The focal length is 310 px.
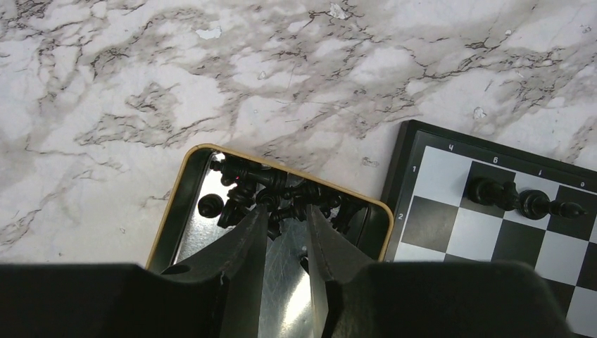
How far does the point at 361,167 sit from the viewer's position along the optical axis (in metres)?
0.210

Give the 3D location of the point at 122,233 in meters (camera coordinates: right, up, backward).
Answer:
(-0.120, -0.041, -0.203)

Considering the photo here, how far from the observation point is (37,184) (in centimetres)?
19.8

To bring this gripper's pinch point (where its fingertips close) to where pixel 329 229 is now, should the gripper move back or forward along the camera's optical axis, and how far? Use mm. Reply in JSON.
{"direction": "back", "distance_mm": 42}

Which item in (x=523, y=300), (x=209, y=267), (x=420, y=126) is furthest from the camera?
(x=420, y=126)

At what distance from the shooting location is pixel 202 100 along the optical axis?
0.662 feet

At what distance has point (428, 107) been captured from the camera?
211 mm

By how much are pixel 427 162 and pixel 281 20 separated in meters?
0.134

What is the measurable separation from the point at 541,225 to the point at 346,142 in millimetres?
142

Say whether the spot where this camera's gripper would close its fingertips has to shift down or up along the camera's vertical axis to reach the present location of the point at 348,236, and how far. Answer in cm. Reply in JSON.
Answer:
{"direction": "down", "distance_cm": 2.5}

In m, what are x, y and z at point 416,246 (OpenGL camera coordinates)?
(0.075, -0.048, -0.198)

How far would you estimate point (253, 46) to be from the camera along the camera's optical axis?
0.202 m

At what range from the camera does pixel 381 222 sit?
0.577 feet

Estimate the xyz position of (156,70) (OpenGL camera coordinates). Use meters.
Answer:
(-0.095, 0.067, -0.199)

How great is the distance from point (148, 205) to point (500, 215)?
23.4 cm

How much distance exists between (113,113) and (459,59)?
237mm

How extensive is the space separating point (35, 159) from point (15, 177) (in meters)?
0.017

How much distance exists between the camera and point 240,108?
0.668 feet

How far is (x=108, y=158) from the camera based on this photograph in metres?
0.200

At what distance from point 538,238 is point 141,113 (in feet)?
0.910

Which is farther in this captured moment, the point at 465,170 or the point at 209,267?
the point at 465,170

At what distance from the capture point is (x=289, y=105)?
0.205 meters

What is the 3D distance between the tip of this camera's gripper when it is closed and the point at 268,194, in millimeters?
50

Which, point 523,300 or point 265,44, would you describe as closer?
point 523,300

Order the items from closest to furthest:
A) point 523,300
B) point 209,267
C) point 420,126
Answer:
1. point 523,300
2. point 209,267
3. point 420,126

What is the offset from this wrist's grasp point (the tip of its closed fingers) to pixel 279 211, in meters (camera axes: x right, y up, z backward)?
(-0.007, -0.007, -0.054)

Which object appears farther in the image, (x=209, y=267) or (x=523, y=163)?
(x=523, y=163)
